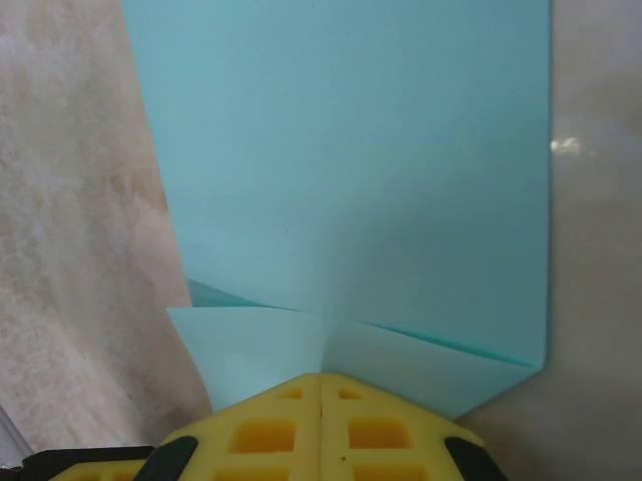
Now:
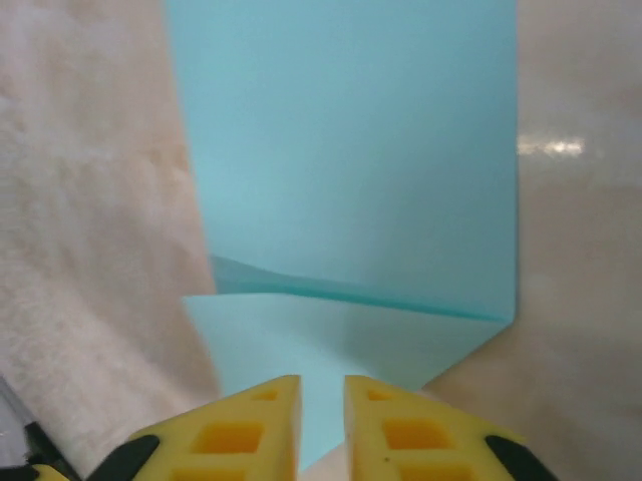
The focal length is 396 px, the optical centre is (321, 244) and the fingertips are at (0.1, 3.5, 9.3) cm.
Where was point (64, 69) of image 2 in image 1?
[31, 98]
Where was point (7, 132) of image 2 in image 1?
out of view
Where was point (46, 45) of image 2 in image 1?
[15, 74]
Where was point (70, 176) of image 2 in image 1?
[44, 204]
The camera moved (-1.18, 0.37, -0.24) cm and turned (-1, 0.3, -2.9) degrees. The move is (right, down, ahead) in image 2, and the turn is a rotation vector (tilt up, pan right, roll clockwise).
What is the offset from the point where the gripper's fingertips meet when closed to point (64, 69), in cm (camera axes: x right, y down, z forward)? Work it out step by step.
In image 1: (31, 98)
Lens distortion: small
Without the rotation = (31, 98) rotated by (1, -0.3, 2.9) degrees = (34, 75)
Parallax in x = 34 - 64 = -30 px
Pixels from centre = 34 - 321 = -287 px
Depth = (focal length * move right - pixels from centre * move ahead) / parallax = (396 * (-1.18) - (-287) * (-0.24)) / (-30) = (-467.28 - 68.88) / (-30) = -536.16 / (-30) = 17.9 cm
Right of the camera ≈ -11.8 cm
Down from the camera ≈ -8.0 cm
Offset = (right, down, depth) - fingertips = (-11.8, -8.0, 17.9) - (0.1, 3.5, 9.3) = (-11.9, -11.5, 8.6) cm
Between the fingers? no
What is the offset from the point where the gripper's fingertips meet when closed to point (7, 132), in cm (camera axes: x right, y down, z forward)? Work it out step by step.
In image 1: out of view, so can't triangulate
Depth ≈ 24.2 cm
Right of the camera ≈ -19.5 cm
Down from the camera ≈ -7.0 cm
Offset = (right, down, depth) - fingertips = (-19.5, -7.0, 24.2) - (0.1, 3.5, 9.3) = (-19.6, -10.5, 14.9) cm
Between the fingers? no
